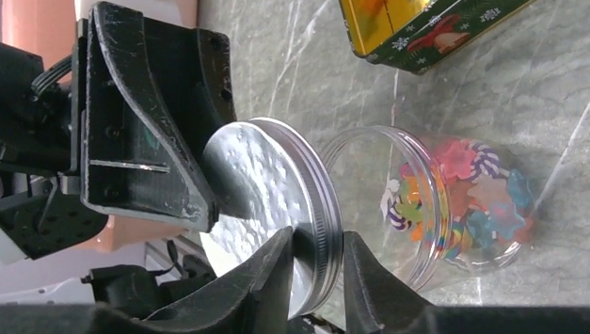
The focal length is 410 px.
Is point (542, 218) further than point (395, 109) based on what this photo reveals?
No

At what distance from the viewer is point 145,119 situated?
193 mm

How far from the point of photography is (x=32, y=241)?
316mm

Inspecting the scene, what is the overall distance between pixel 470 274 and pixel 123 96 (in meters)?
0.22

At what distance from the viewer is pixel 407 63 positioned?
0.864ft

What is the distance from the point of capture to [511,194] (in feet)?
0.71

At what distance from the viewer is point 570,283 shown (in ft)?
0.65

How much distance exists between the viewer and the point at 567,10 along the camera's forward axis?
205 mm

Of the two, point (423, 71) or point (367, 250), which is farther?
point (423, 71)

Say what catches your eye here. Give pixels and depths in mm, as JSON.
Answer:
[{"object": "golden tin", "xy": [435, 10], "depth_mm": 216}]

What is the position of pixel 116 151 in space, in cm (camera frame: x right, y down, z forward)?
(-9.0, -0.7, 21.6)

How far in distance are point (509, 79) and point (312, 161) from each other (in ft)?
0.50

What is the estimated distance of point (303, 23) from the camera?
15.70 inches

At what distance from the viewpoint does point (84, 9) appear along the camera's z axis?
0.735 ft

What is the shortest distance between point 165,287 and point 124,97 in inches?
13.31

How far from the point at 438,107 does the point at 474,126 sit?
30mm

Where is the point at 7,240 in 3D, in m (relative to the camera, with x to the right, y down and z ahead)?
(-0.204, 0.053, 0.307)

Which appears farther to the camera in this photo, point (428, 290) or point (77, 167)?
point (428, 290)
